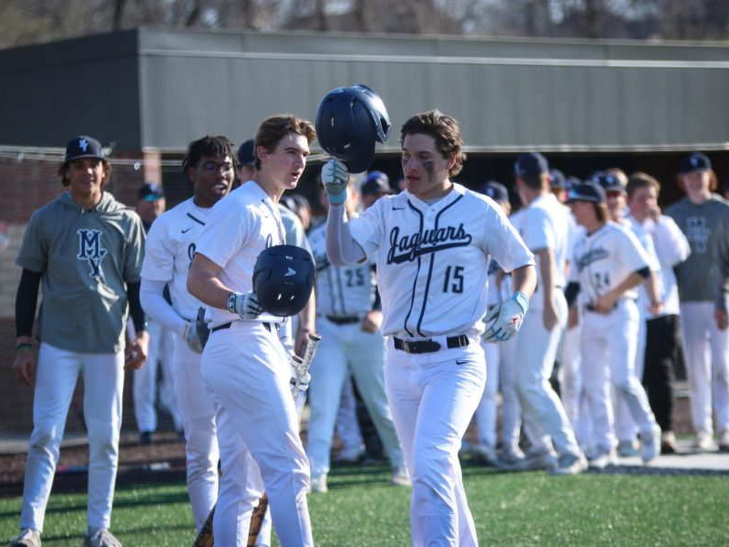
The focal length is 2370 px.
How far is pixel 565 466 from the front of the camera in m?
19.2

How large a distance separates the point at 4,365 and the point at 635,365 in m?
7.85

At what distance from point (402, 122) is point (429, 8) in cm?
3750

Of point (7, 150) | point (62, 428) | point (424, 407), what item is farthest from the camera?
point (7, 150)

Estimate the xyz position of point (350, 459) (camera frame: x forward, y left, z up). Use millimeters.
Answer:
(21843, 130, -1716)

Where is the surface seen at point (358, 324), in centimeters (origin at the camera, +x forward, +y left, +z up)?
(1891, 5, -40)

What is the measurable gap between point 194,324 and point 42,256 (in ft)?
7.82

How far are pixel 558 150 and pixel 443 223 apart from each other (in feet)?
72.0

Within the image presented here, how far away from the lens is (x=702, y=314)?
2248 centimetres

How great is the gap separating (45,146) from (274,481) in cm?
1909

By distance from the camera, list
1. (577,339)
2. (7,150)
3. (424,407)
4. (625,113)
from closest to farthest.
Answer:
(424,407) → (577,339) → (7,150) → (625,113)

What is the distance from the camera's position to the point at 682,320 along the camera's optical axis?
22.9 meters

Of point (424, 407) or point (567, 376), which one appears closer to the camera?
point (424, 407)

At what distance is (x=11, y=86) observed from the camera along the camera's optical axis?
29.8 m

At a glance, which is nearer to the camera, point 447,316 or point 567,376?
point 447,316

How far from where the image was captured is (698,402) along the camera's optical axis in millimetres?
21857

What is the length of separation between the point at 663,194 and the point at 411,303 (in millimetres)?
27669

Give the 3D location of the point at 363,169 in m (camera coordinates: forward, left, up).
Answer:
(11.34, 0.01, 0.50)

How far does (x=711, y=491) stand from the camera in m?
16.9

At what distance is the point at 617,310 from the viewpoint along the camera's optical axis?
19.9 metres

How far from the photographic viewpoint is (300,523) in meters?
10.6

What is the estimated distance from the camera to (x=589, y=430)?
831 inches

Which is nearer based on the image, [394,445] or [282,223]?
[282,223]
